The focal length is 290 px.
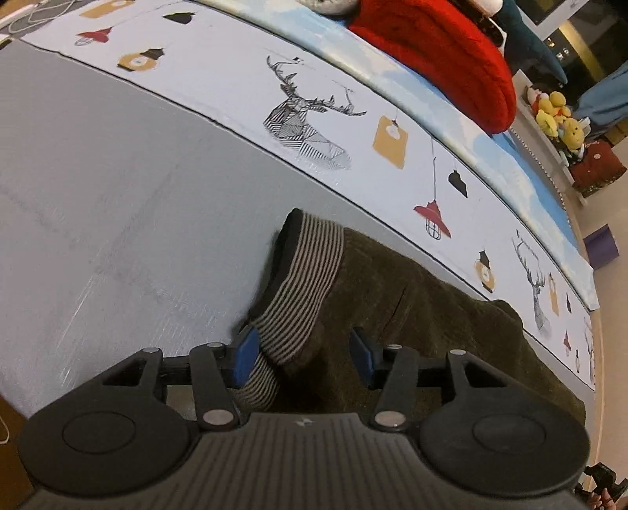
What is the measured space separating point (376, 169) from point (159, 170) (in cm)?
28.2

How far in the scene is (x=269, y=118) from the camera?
1.106 feet

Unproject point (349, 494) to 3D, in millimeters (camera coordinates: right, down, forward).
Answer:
(7, 40, 38)

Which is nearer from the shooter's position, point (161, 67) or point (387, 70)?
point (161, 67)

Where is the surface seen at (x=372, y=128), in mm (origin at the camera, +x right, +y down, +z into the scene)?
(107, -214, 435)

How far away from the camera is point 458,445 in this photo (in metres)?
0.05

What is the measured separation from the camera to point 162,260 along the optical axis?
0.709ft

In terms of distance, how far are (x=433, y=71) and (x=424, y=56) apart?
0.06 m

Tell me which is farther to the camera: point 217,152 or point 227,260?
point 217,152

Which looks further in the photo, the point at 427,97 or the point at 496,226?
the point at 427,97

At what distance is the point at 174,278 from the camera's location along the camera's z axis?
0.707 ft

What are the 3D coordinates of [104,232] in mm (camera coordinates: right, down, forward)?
(-168, -23, 200)

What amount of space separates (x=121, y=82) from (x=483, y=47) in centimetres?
83.2

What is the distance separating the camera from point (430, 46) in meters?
0.59

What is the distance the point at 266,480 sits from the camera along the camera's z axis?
0.136 feet

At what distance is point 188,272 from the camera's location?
0.731ft

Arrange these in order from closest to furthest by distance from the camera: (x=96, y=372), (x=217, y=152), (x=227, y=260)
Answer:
(x=96, y=372)
(x=227, y=260)
(x=217, y=152)

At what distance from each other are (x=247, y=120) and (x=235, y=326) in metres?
0.24

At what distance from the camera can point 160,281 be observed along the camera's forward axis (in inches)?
8.26

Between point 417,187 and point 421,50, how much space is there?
0.53 m

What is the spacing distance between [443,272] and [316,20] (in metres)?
0.68

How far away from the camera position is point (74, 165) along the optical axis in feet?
0.66

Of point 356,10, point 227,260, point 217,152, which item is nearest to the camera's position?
point 227,260
